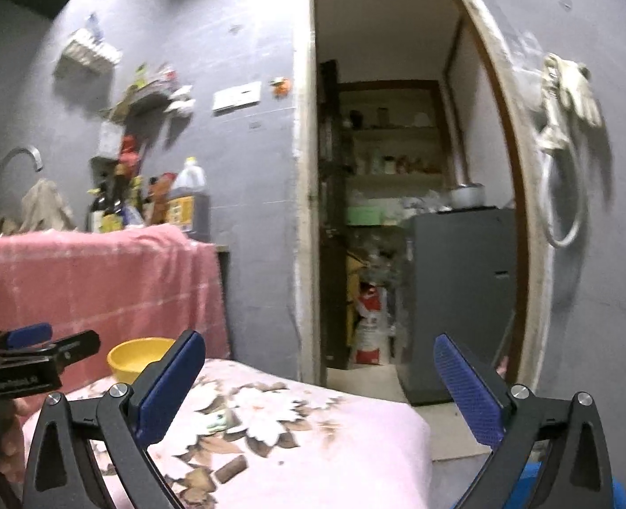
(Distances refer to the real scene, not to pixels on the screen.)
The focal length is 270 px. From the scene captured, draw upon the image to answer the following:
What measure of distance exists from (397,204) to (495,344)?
1.301 metres

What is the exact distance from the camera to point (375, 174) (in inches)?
76.13

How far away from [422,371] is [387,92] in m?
2.028

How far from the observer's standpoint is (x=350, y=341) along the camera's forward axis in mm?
1628

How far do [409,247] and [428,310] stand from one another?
277 mm

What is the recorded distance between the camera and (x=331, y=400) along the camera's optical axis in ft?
1.082

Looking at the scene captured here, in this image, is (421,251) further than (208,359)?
Yes

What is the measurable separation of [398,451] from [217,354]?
56.8cm

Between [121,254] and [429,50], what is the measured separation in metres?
2.140

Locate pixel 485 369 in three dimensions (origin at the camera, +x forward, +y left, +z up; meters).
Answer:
(0.074, -0.059, -0.039)

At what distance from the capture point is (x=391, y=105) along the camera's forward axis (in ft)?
6.240

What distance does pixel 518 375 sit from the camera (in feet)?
2.070

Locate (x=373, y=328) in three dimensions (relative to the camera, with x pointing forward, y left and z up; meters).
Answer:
(1.571, -0.362, -0.443)

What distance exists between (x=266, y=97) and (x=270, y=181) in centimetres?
29.6

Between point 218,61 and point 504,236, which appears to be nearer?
point 218,61

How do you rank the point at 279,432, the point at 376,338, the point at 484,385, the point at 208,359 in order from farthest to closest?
the point at 376,338
the point at 208,359
the point at 279,432
the point at 484,385

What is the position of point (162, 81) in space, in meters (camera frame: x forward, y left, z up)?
(0.761, 0.570, 0.650)

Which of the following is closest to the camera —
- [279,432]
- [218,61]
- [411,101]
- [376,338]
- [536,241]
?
[279,432]

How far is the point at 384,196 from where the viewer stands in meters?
1.985

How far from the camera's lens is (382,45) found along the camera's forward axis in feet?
4.804

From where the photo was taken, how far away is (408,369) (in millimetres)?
1086

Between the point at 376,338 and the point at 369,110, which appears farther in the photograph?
the point at 369,110

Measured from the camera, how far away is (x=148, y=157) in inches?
34.77
